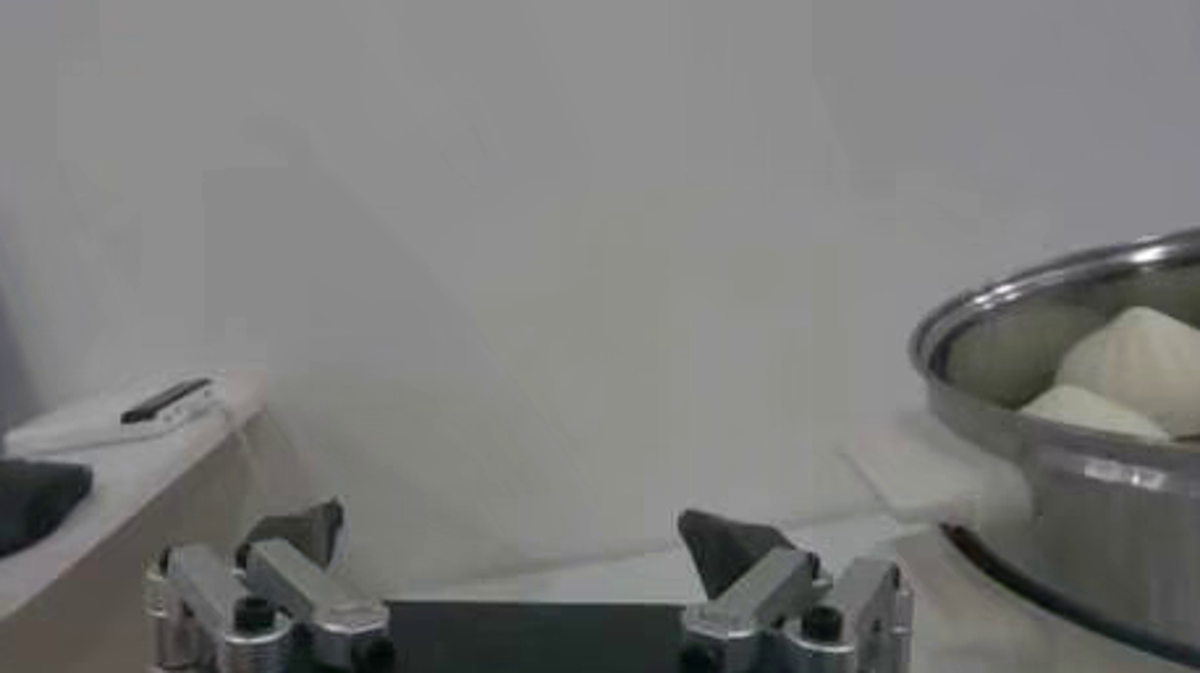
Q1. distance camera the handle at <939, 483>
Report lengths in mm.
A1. The handle at <939, 483> sits about 309 mm away.

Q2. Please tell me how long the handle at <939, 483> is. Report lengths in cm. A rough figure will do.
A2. Roughly 7 cm at its longest.

